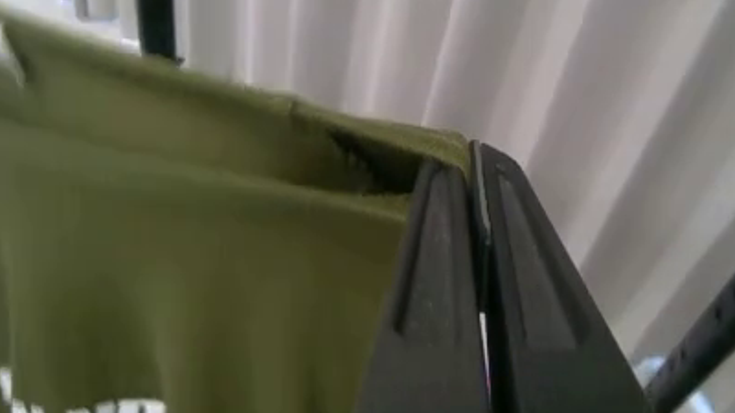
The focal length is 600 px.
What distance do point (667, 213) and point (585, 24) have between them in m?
0.389

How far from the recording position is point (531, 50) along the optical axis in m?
1.129

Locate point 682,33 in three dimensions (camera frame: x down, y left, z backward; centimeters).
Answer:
(-28.7, -52.3, -93.0)

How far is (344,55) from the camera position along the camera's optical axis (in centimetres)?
148.4

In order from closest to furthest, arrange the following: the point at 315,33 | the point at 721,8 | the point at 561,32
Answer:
the point at 721,8 → the point at 561,32 → the point at 315,33

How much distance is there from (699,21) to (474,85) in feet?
1.497

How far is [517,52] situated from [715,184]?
1.457ft

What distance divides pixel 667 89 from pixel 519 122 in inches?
12.29

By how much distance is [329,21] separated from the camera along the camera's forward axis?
56.37 inches

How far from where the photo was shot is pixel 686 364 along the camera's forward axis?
0.497 meters

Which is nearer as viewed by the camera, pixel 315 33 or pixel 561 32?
pixel 561 32

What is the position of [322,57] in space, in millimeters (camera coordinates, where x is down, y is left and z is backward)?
(-376, 110, -1495)

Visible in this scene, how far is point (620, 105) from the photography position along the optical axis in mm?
1062

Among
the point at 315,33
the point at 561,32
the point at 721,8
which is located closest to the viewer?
the point at 721,8

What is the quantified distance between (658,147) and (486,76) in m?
0.375

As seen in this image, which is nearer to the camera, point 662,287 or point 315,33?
point 662,287

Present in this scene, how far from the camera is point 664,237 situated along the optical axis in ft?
3.632

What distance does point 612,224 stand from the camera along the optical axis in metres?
1.140

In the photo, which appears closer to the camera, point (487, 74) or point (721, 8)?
point (721, 8)

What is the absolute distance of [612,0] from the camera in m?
0.980

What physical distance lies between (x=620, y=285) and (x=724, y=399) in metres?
0.316

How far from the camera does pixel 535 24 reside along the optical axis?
43.35 inches

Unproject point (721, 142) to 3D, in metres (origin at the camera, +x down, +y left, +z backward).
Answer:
(-0.110, -0.608, -0.966)
